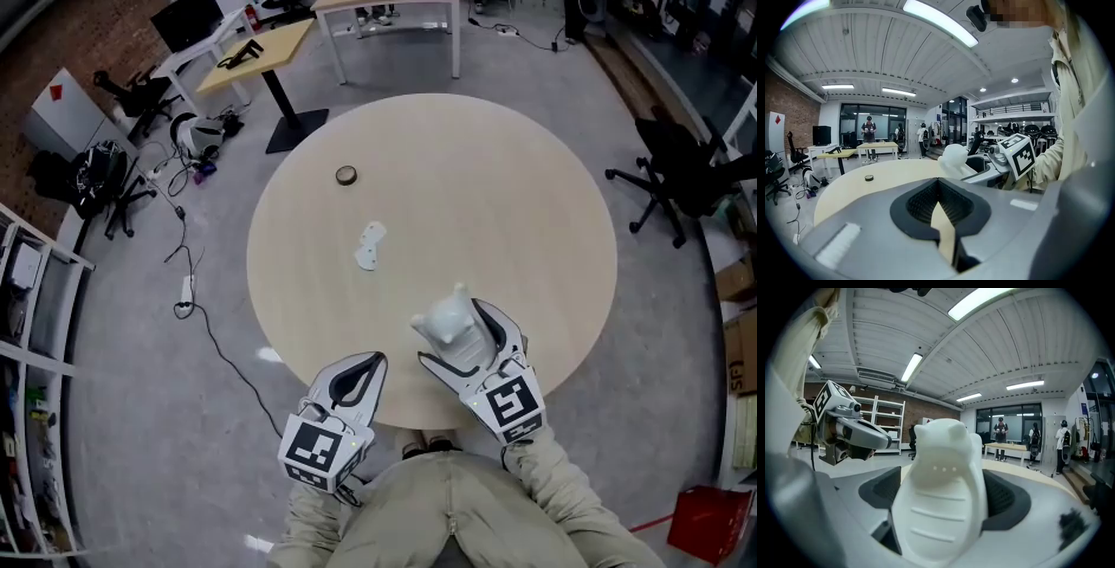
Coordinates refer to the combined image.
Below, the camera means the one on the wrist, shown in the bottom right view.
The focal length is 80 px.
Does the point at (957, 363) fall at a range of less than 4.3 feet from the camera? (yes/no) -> No.
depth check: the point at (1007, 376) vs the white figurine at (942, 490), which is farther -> When the point at (1007, 376) and the white figurine at (942, 490) are compared by camera distance, the farther is the point at (1007, 376).
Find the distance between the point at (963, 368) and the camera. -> The depth at the point at (963, 368) is 7.2 feet.
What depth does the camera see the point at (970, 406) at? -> From the viewpoint of this photo, the point at (970, 406) is 17.0 feet away.
